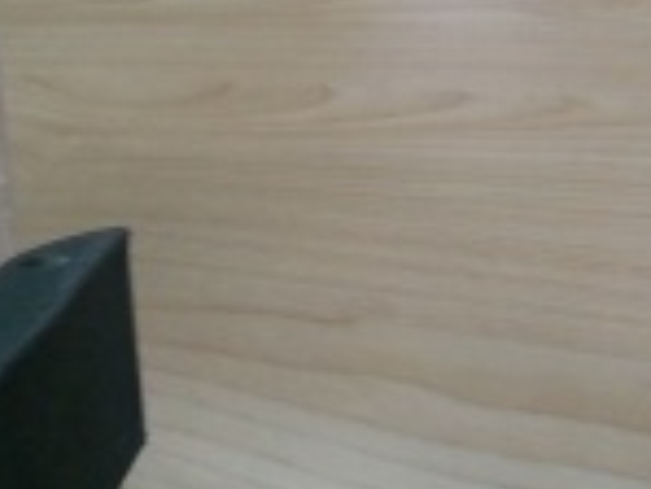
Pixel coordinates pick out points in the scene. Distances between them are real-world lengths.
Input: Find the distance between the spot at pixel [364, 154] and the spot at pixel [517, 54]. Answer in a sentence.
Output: The spot at pixel [364, 154] and the spot at pixel [517, 54] are 6.5 centimeters apart.
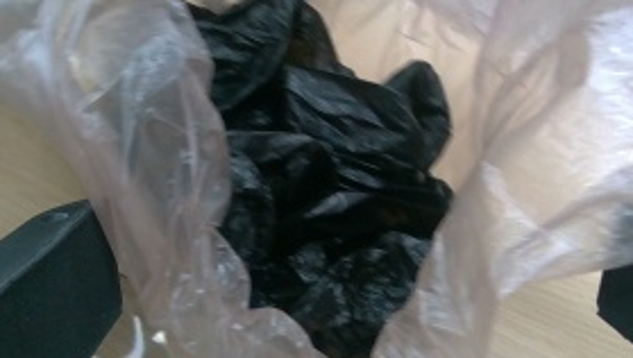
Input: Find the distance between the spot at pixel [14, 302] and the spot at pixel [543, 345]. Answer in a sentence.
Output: The spot at pixel [14, 302] and the spot at pixel [543, 345] are 19.1 centimeters apart.
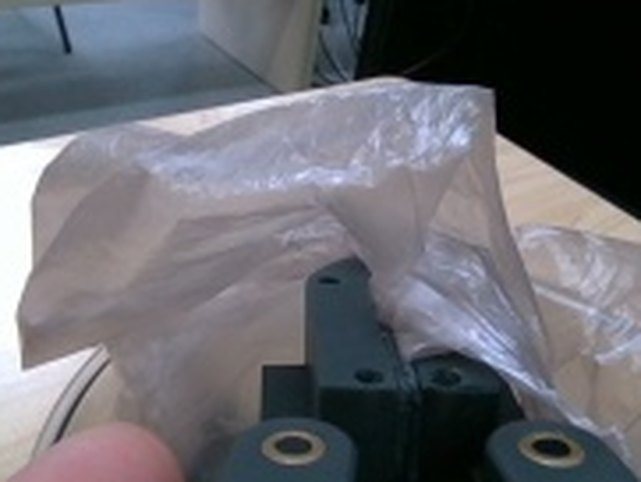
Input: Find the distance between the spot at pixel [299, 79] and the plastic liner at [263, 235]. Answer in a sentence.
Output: The spot at pixel [299, 79] and the plastic liner at [263, 235] are 210.1 centimeters apart.
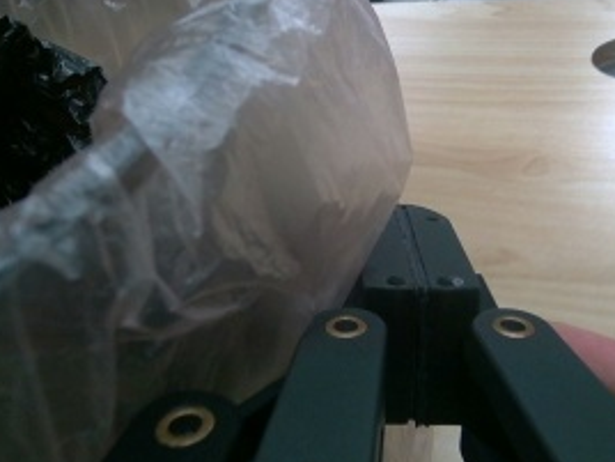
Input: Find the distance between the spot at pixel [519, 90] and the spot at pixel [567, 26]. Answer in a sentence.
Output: The spot at pixel [519, 90] and the spot at pixel [567, 26] are 8.0 centimeters apart.
